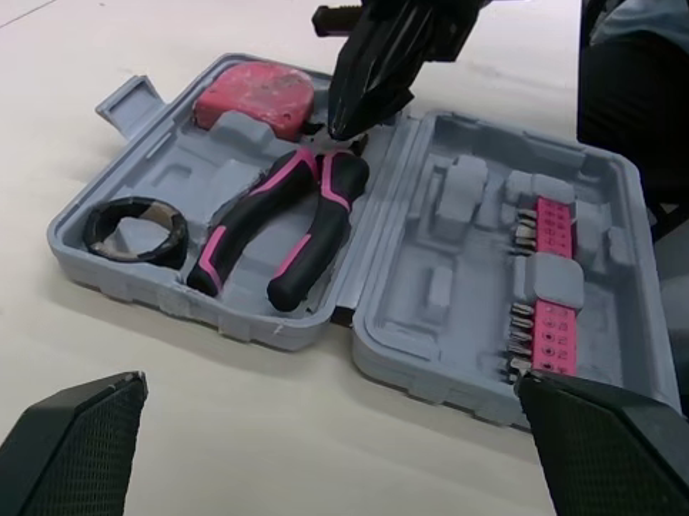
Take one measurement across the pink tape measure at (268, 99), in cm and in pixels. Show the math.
True size ≈ 6.2 cm
Endpoints: (204, 90), (313, 106)
Apparent size = √((313 - 204)² + (106 - 90)²) = 110 px
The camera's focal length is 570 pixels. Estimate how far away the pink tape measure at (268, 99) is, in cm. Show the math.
Distance = focal length · true size / apparent size = 570 · 6.2 / 110 = 32.1 cm
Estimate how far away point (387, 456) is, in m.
0.20
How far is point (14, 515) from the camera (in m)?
0.06
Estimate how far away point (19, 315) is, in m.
0.23
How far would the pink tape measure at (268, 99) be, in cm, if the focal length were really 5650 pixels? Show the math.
Distance = focal length · true size / apparent size = 5650 · 6.2 / 110 = 318.5 cm
